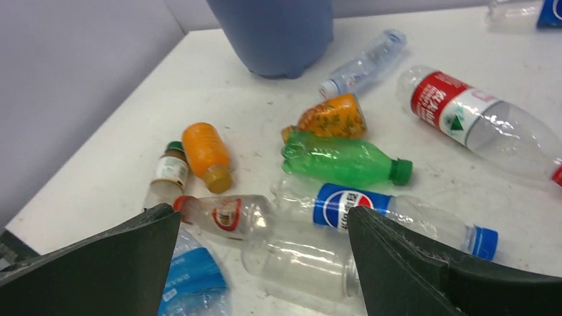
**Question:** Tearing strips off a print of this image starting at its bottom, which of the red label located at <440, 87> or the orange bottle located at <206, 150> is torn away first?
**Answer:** The orange bottle

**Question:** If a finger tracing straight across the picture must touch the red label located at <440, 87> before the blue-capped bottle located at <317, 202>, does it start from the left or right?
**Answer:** Right

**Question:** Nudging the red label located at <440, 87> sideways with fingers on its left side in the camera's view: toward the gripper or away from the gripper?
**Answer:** Away from the gripper

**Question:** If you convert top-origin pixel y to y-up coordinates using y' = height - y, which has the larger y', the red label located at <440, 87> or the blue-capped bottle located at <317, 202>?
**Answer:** The red label

